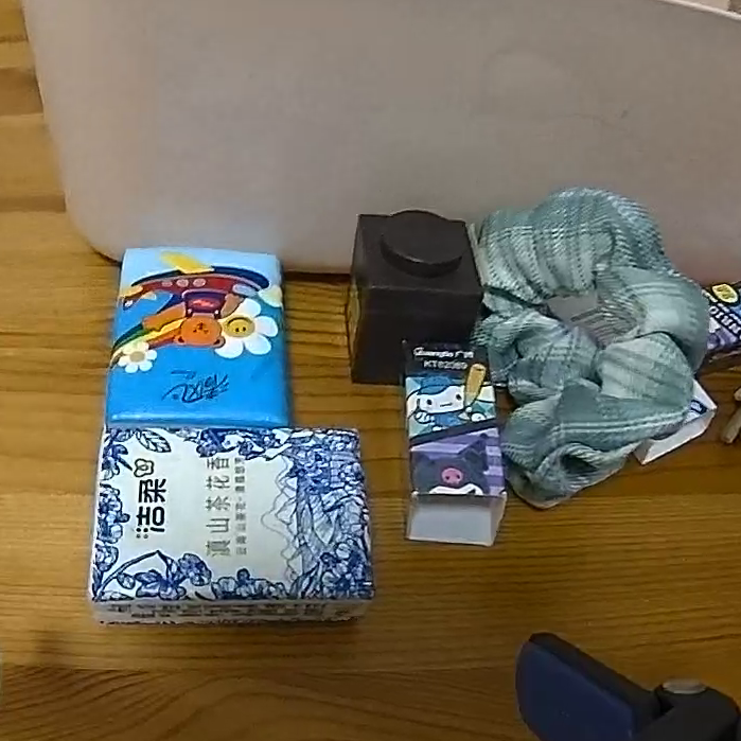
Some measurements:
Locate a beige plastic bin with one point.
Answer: (427, 75)
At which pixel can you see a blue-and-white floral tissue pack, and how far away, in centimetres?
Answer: (234, 523), 17.7 centimetres
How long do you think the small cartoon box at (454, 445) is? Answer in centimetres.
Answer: Approx. 5.3 centimetres
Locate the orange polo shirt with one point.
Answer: Orange polo shirt not found
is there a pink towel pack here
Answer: No
